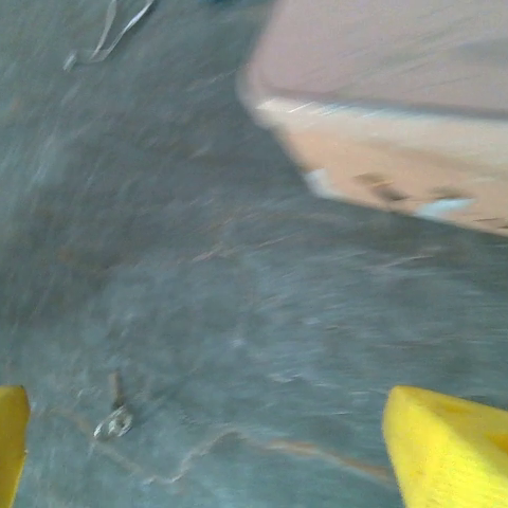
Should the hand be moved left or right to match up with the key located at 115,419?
Left, judging by the image.
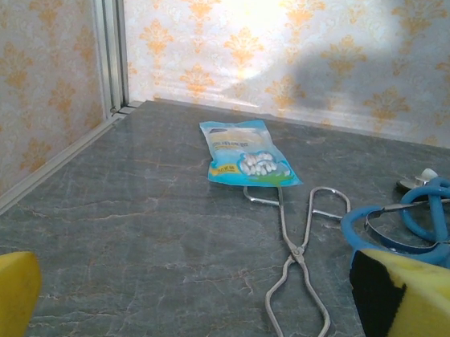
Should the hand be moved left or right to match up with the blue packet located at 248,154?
Right, judging by the image.
